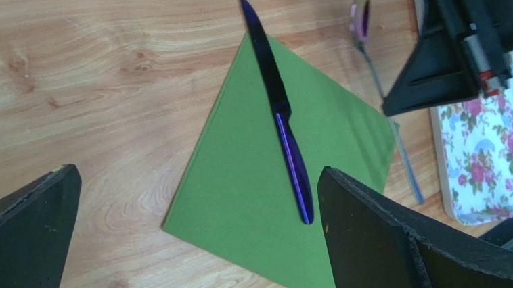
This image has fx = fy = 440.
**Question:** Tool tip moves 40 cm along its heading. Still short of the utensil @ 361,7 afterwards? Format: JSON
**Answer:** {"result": false}

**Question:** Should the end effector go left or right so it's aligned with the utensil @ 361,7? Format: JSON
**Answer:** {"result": "right"}

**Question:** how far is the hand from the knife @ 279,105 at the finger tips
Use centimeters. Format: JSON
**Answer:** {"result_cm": 26.3}

